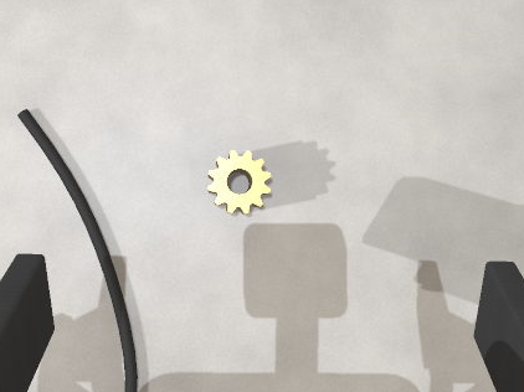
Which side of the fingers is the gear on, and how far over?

Left: 0.005 metres.

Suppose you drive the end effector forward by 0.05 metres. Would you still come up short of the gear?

Yes.

